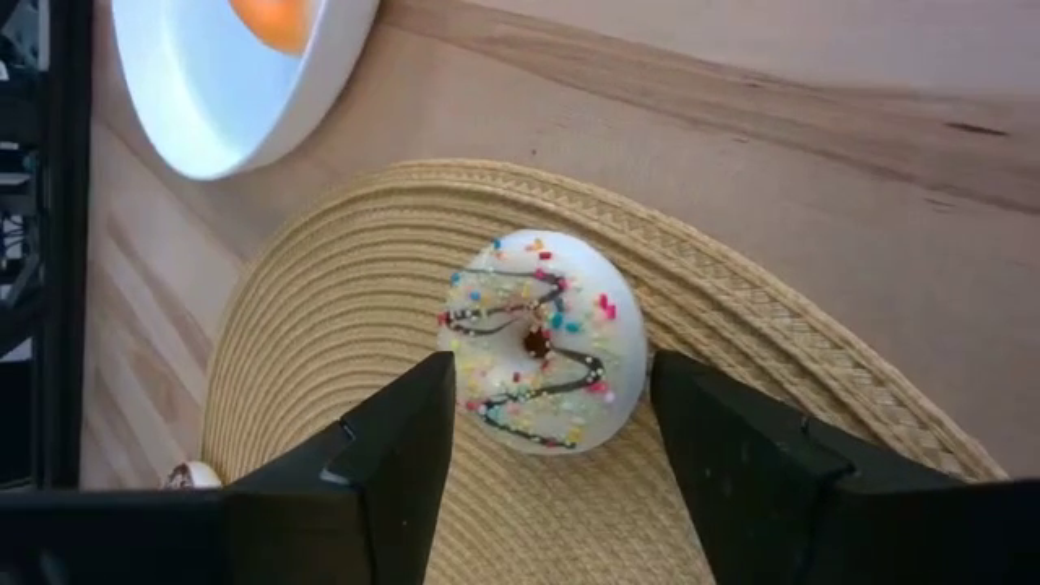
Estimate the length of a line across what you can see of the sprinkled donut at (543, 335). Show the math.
Physical span ≈ 4.6 cm
Opposite edges: (506, 235), (582, 450)
Apparent span = sqrt((582 - 506)^2 + (450 - 235)^2) = 228 px
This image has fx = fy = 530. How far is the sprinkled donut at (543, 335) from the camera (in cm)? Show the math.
Depth = focal length * physical span / apparent span = 530 * 4.6 / 228 = 10.7 cm
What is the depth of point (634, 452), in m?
0.116
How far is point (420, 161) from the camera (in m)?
0.152
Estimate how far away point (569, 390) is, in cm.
10.0
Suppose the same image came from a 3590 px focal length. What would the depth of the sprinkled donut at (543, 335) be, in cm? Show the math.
Depth = focal length * physical span / apparent span = 3590 * 4.6 / 228 = 72.4 cm
